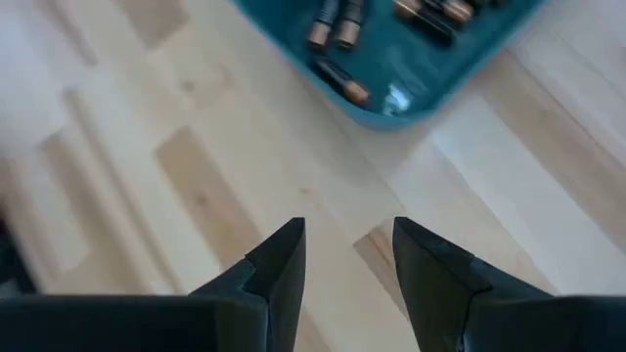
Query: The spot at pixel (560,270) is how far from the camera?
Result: 19.6 centimeters
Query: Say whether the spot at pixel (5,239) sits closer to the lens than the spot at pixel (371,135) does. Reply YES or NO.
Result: NO
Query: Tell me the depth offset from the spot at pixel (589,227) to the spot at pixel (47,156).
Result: 8.0 centimeters
